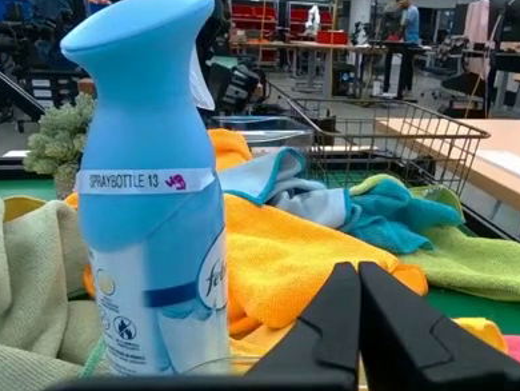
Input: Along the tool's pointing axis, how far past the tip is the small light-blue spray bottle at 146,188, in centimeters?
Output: 6.3
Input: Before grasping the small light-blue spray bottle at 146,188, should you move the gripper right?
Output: Nope
